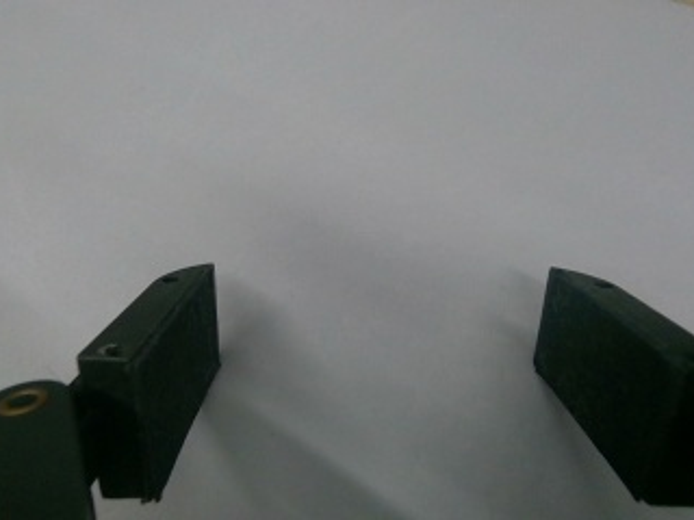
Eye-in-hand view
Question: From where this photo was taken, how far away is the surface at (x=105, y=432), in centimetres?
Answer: 5.9 centimetres

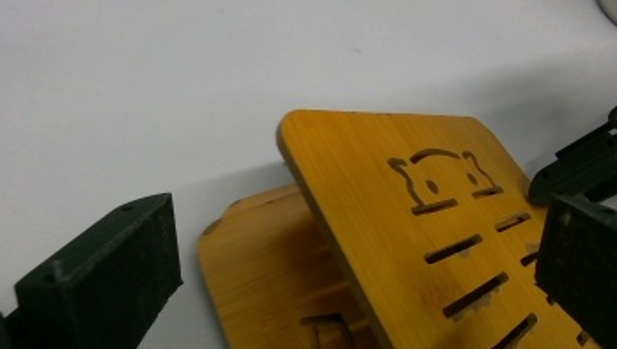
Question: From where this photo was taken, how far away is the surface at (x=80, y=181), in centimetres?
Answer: 15.7 centimetres

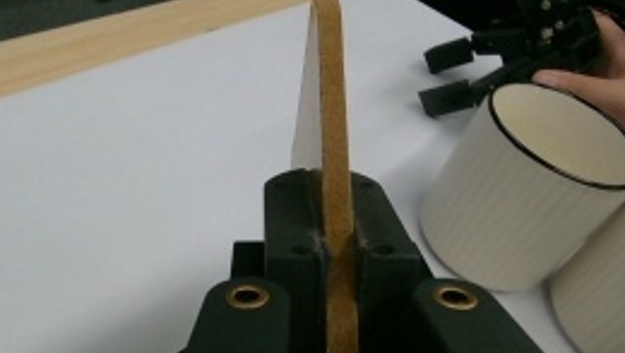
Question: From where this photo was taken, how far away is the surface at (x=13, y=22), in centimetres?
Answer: 155.2 centimetres

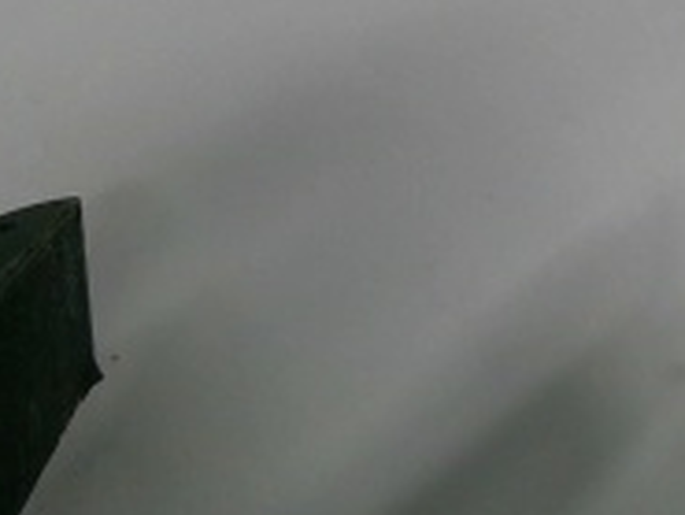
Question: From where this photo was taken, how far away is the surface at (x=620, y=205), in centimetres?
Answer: 12.7 centimetres

